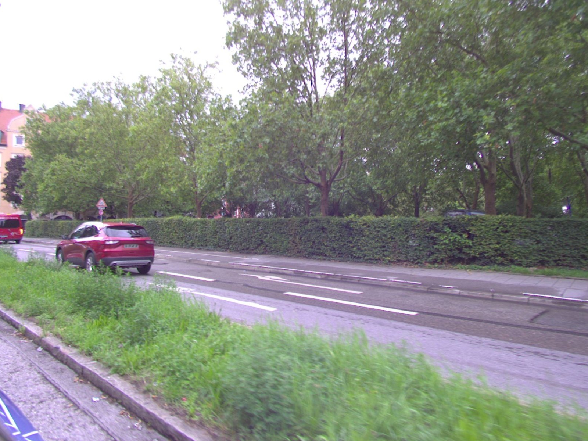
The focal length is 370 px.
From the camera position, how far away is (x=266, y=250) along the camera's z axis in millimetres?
18405

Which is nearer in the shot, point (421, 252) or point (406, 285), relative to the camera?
point (406, 285)

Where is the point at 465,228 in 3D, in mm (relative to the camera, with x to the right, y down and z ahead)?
(5851, 265, 12595)

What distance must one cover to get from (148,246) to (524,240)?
11.7 m

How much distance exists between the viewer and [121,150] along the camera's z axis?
126ft

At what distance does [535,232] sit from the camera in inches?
466

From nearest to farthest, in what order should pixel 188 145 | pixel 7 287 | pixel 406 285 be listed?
pixel 7 287, pixel 406 285, pixel 188 145

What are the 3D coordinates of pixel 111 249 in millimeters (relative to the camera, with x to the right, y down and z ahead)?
(-5049, 773, 10075)

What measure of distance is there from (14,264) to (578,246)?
17256mm

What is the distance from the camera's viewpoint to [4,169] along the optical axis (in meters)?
66.5

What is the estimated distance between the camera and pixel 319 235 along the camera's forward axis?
52.3 feet

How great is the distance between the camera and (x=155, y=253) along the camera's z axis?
423 inches

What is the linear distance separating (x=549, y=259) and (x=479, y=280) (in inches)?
133

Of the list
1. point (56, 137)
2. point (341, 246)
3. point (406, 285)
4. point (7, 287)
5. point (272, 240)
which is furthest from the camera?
point (56, 137)

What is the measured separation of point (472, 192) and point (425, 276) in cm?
4218

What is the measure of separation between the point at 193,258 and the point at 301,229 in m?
5.62

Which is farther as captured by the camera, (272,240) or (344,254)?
(272,240)

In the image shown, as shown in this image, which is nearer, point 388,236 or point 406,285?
point 406,285

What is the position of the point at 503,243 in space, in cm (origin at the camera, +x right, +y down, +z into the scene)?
(694, 74, 1220)

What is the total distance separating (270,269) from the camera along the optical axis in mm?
13629

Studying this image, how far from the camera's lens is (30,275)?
817cm

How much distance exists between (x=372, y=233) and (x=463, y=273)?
378 cm

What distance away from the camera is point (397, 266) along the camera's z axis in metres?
13.8
